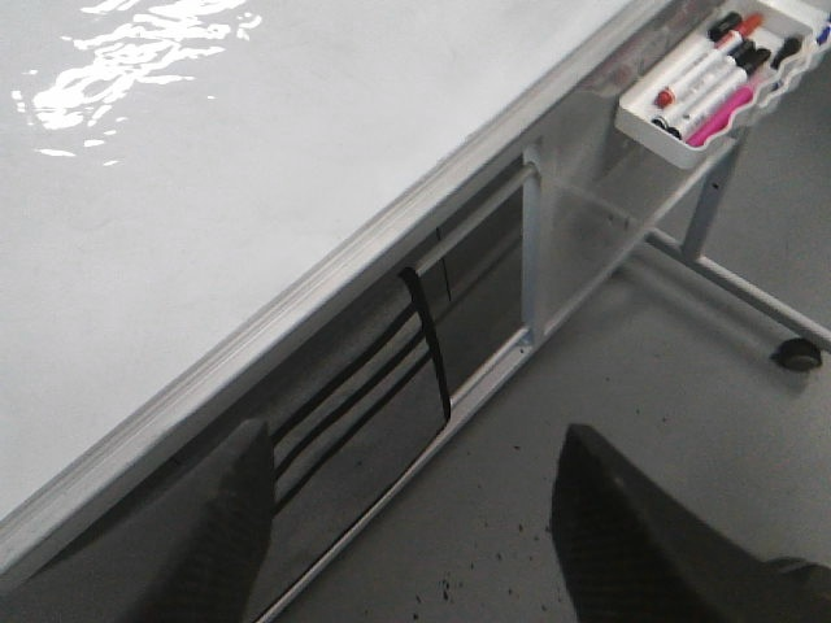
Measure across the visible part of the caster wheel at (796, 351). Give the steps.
True span ≈ 6.2 cm
Edge pixels: (796, 338), (796, 371)
Apparent span = 371 - 338 = 33 px
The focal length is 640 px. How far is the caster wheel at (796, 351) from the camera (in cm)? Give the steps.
Distance = focal length × true span / apparent span = 640 × 6.2 / 33 = 120.2 cm
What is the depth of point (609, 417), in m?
1.17
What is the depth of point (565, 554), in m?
0.11
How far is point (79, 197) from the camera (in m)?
0.28
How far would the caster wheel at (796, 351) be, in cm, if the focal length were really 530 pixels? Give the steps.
Distance = focal length × true span / apparent span = 530 × 6.2 / 33 = 99.6 cm
